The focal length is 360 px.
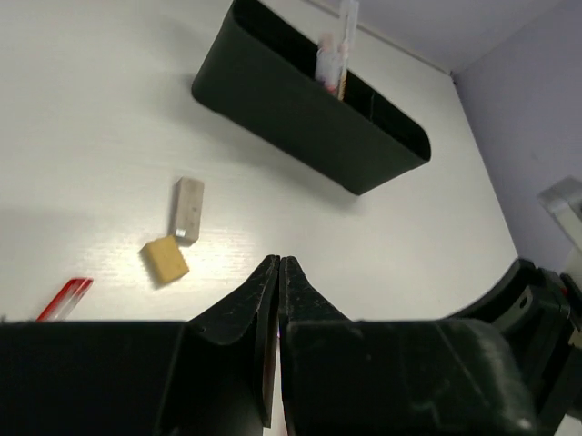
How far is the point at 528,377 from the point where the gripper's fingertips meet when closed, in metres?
0.150

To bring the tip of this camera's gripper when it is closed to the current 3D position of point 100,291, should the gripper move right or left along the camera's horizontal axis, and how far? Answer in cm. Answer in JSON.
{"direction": "left", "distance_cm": 12.5}

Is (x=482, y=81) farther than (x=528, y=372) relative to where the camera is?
Yes

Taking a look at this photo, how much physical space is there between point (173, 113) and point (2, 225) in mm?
163

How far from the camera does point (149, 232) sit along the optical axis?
27.3 centimetres

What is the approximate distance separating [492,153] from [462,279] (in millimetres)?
381

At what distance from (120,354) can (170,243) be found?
0.248 meters

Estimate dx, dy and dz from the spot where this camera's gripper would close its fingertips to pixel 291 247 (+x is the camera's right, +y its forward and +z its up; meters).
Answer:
(0.004, 0.200, -0.008)

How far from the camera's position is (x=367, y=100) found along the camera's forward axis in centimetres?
35.4

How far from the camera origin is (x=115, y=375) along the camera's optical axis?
0.031 metres

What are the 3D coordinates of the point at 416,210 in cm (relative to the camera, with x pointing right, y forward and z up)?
(17.5, 50.4, 1.8)

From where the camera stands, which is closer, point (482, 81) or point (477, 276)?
point (477, 276)

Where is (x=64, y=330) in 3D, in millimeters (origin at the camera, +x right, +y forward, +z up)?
(-22, 34, -10)

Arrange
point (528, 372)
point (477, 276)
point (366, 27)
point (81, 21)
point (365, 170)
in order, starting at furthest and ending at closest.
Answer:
point (366, 27) > point (477, 276) > point (365, 170) > point (81, 21) > point (528, 372)

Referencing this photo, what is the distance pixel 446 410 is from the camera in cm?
2.9

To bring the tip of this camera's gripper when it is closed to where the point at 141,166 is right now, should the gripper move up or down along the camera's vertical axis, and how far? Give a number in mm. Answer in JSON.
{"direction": "up", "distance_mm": 62}

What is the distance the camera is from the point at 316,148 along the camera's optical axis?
1.218 feet

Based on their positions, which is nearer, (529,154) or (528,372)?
(528,372)

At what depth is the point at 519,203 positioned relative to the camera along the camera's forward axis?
706 millimetres

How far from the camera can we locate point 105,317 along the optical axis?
0.236 metres

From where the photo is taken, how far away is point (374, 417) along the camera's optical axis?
29 millimetres

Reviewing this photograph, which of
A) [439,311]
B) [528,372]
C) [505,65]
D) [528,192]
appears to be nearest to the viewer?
[528,372]

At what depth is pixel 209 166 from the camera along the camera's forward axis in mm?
327

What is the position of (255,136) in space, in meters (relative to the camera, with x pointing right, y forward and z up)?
(-0.040, 0.374, 0.091)

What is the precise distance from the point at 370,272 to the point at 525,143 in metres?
0.527

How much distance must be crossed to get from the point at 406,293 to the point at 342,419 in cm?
42.4

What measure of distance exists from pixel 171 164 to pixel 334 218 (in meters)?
0.183
